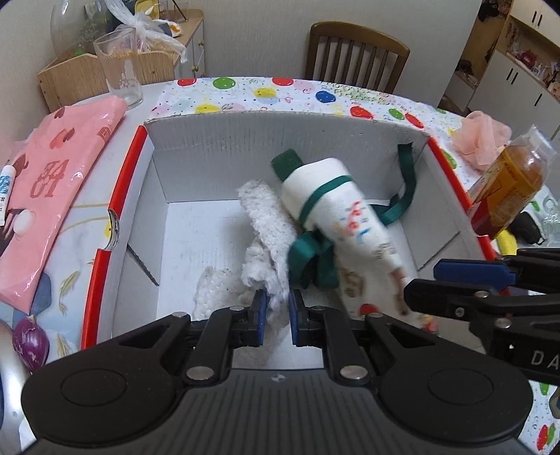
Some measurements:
What margin of depth does pixel (231,49) have over pixel (346,437)? (in inches) 33.1
What margin of depth does pixel (95,335) have over pixel (497,300)? (in inches) 0.9
What margin of depth does pixel (415,263) have over pixel (284,212)? (in inches) 2.5
Range to pixel (323,273)? (in inches) 7.3
Now find how far pixel (323,273) is from pixel (95,335). (in inches) 6.0
